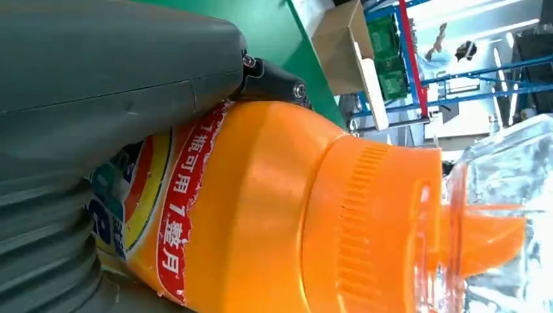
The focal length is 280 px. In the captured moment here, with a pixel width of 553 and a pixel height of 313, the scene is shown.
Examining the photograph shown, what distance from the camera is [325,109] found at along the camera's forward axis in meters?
0.85
